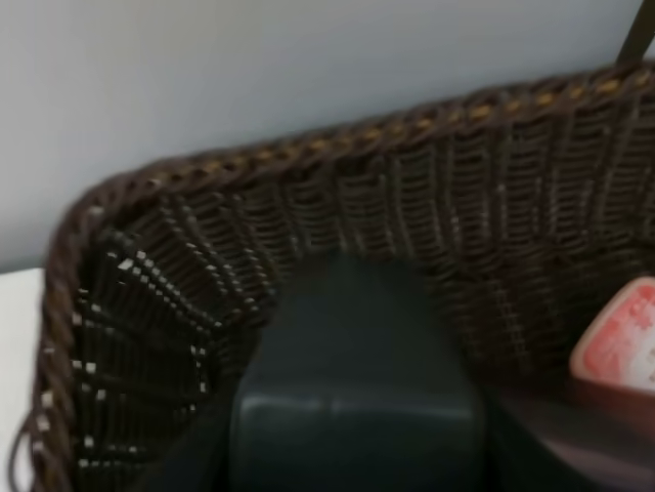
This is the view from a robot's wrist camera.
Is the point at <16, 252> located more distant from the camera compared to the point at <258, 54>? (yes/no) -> yes
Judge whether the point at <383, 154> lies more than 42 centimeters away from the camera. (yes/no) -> no
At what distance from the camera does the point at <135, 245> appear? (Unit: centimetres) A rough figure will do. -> 24 centimeters
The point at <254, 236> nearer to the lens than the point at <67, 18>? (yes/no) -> no
